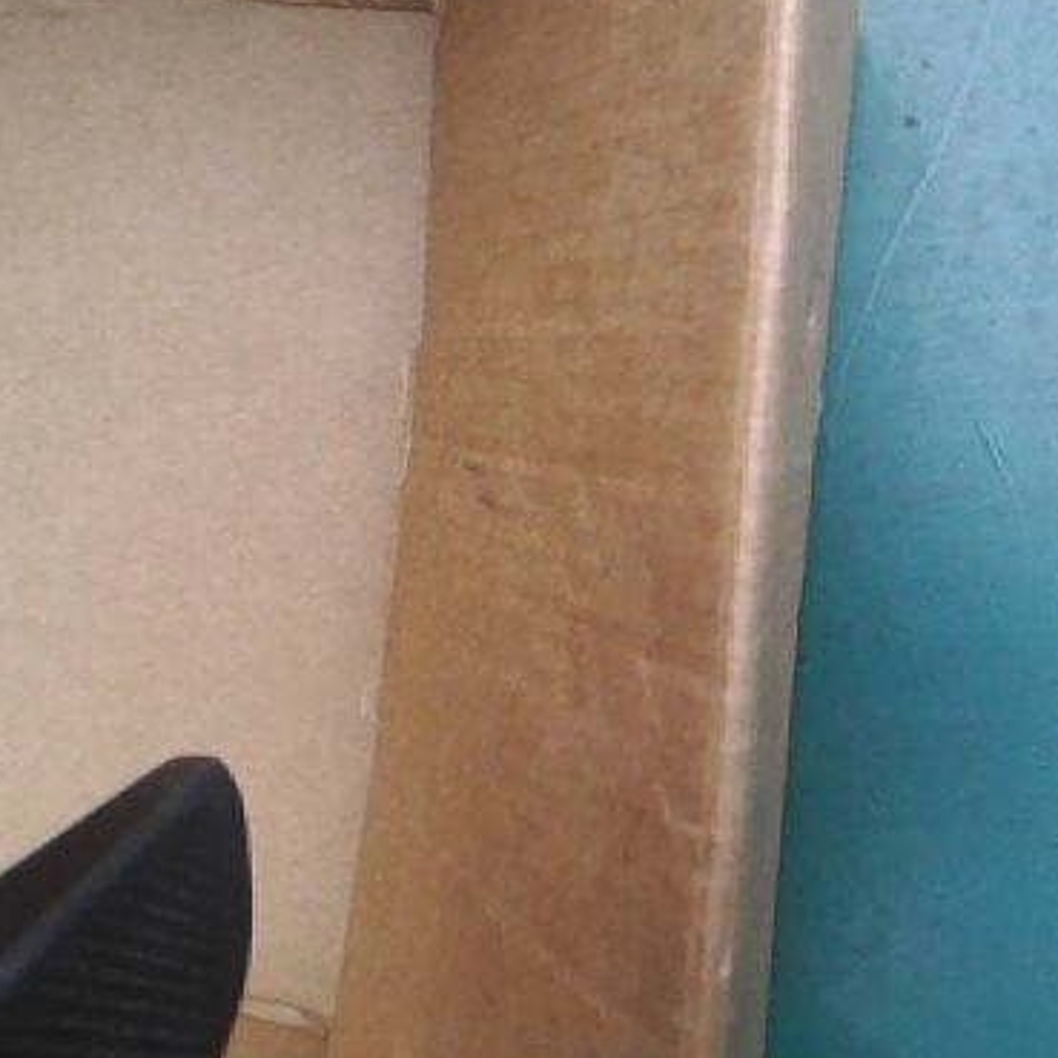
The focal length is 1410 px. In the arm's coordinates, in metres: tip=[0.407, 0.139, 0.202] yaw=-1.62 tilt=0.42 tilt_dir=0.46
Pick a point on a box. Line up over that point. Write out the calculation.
Box: pixel (302, 313)
Going straight down, the gripper lands at: (840, 689)
Gap right in the image ≈ -0.096 m
Gap up in the image ≈ 0.062 m
Image right, in the arm's axes = (cos(yaw), sin(yaw)) = (cos(-1.62), sin(-1.62)) = (-0.049, -0.999)
Image up, in the arm's axes = (-sin(yaw), cos(yaw)) = (0.999, -0.049)
Move = gap right · image right + gap up · image up = -0.096 · (-0.049, -0.999) + 0.062 · (0.999, -0.049) = (0.067, 0.093) m
New position = tip + move = (0.407, 0.139) + (0.067, 0.093) = (0.474, 0.232) m
Distance to move = √(0.067² + 0.093²) = 0.115 m
Lined up before the move (within 0.02 m)? 0.115 ≥ 0.02, so no
